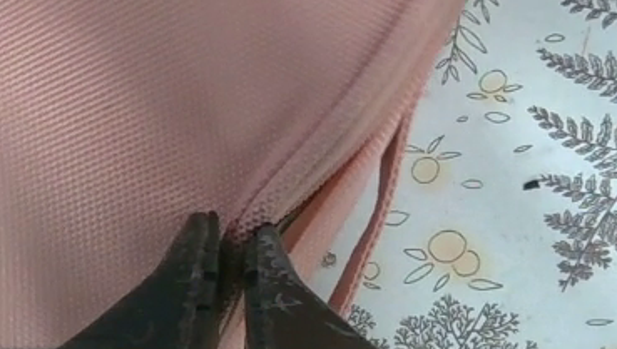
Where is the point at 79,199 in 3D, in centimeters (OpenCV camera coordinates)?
(-4.8, 0.5, 14.7)

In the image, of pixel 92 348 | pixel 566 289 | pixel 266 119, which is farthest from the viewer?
pixel 566 289

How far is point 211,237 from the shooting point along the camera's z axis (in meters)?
0.127

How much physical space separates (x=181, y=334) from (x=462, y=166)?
0.156 m

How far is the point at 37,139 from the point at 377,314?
0.405 feet

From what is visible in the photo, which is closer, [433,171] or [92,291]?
[92,291]

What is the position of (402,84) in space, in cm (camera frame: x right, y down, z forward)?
(1.7, -1.7, 13.8)

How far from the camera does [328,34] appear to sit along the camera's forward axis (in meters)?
0.138

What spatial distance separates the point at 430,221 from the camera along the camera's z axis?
0.743ft

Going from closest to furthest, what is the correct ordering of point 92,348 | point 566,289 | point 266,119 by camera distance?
point 92,348 → point 266,119 → point 566,289

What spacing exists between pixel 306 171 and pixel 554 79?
0.377 ft

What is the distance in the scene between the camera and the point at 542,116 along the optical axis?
223 mm

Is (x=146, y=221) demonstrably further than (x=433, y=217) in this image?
No

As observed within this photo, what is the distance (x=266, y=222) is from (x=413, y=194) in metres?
0.098

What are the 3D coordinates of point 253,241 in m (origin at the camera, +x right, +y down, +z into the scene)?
(-0.010, 0.012, 0.126)

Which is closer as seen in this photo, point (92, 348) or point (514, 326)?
point (92, 348)

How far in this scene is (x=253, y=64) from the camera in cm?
14.3

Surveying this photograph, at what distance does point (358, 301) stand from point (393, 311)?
1.1cm

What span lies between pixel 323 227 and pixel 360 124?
0.027 metres

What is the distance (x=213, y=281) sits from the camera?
0.107 m

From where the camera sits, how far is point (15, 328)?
0.492 feet

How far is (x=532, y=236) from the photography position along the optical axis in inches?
8.77

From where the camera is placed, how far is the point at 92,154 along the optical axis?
14.6 cm
